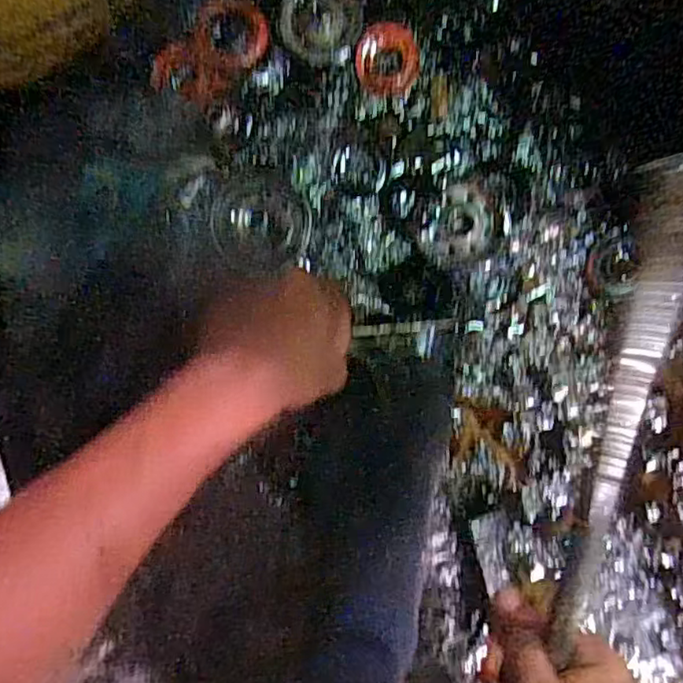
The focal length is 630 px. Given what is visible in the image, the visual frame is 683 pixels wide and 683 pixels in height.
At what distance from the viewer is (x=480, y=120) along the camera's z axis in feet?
1.558

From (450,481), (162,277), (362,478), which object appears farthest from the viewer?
(450,481)

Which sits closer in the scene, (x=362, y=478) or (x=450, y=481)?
(x=362, y=478)

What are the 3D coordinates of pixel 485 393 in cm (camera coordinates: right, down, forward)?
(11.5, 4.1, 50.2)

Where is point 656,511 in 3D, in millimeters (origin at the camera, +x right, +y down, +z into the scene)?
(260, 140, 519)

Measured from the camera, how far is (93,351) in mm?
427

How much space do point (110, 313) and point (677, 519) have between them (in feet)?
1.564

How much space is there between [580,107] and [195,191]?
290 millimetres

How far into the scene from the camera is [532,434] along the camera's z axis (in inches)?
19.93

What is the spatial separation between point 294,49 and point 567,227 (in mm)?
244

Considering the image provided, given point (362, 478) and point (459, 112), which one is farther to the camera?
point (459, 112)

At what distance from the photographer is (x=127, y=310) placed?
443 millimetres

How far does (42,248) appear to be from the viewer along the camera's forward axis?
16.47 inches

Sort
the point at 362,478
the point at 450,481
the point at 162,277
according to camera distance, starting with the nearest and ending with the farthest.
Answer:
the point at 362,478, the point at 162,277, the point at 450,481

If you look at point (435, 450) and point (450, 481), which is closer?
point (435, 450)

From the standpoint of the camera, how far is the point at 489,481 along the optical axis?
0.512 metres

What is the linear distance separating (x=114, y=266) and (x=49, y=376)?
0.088 m

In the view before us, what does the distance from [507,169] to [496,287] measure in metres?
0.089

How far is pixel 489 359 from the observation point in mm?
499

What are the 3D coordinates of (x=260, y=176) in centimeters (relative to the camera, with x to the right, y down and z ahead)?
(-6.1, -12.3, 47.1)

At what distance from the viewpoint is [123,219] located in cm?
44.7

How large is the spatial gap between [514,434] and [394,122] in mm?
262

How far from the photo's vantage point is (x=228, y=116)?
0.467 metres
